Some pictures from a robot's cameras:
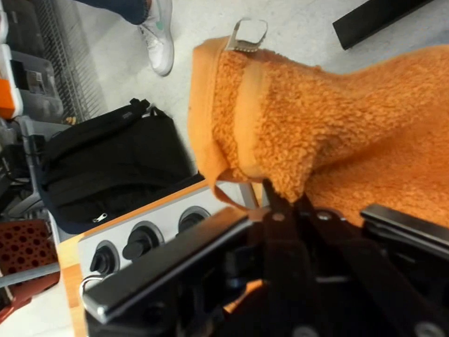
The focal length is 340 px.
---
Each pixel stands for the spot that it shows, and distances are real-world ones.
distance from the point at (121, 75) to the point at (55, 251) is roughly 2.2 ft
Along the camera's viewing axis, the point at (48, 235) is 3.7 ft out.
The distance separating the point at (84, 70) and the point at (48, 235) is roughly 2.3 ft.
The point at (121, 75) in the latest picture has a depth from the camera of 4.4 ft.
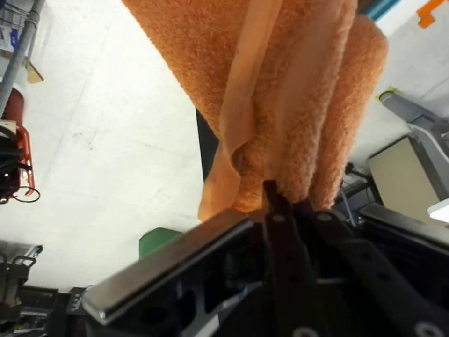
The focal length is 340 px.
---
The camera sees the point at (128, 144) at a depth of 5.1 ft.
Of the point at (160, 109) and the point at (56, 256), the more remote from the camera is the point at (56, 256).
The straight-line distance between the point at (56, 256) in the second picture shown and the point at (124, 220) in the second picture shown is 2.5 ft.
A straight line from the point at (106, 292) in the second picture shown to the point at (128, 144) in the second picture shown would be 5.0 ft long.
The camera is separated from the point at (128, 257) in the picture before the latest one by 1.3 ft.
